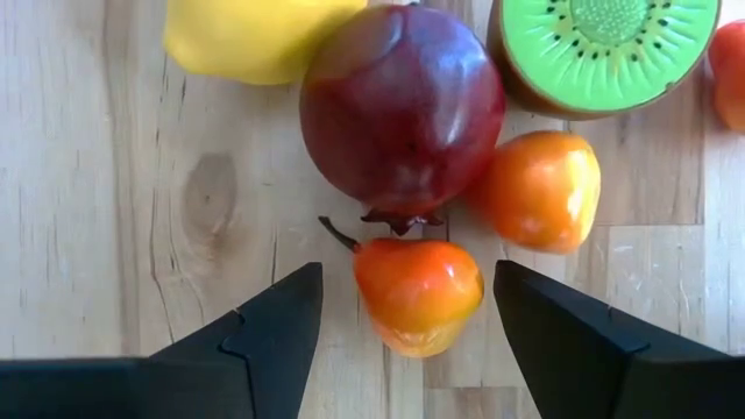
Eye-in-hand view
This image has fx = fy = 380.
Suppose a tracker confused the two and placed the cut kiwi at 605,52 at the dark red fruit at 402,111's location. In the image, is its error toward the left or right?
Left.
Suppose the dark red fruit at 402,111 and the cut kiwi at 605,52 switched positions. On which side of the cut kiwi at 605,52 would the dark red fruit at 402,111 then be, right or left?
Right.
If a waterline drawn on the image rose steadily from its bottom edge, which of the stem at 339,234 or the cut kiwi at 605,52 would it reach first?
The stem.
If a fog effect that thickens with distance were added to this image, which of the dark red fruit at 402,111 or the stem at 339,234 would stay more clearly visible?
The dark red fruit.
